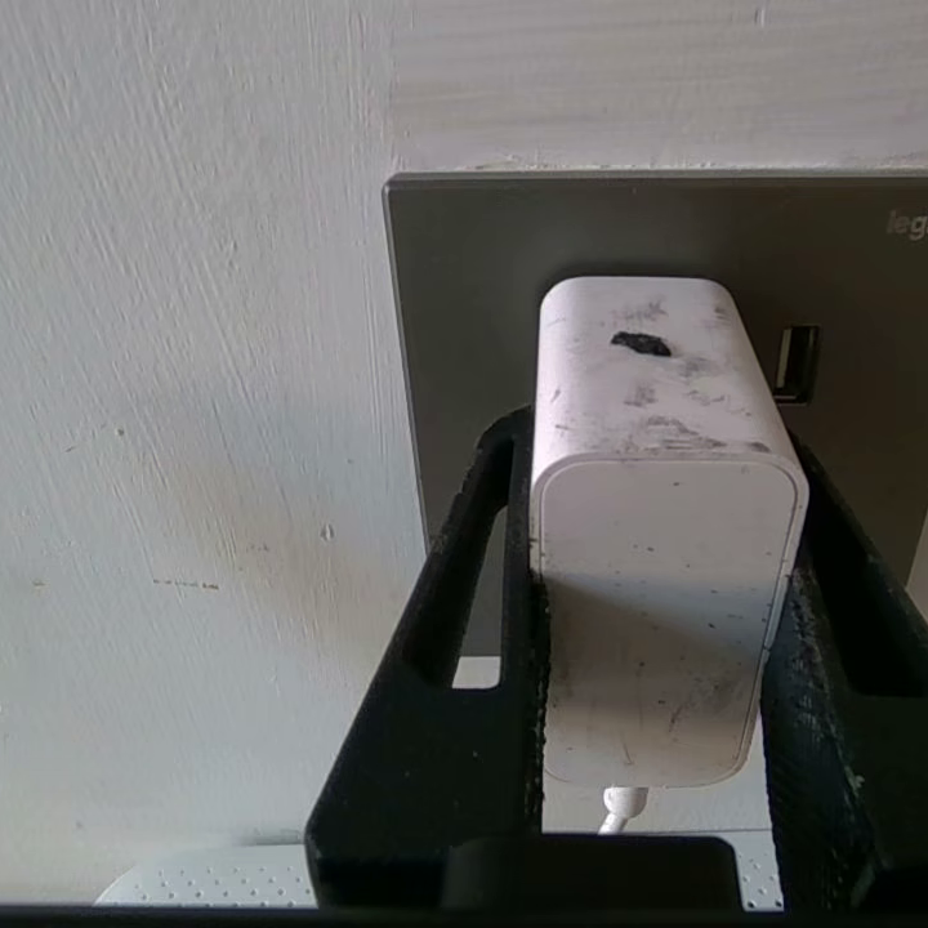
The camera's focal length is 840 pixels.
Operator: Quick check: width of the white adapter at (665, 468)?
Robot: I'd put it at 0.030 meters.
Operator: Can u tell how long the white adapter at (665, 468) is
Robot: Roughly 0.074 meters.
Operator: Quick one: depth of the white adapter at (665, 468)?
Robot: 0.091 meters, roughly.
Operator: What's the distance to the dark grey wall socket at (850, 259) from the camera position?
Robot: The camera is 0.134 meters from the dark grey wall socket at (850, 259).
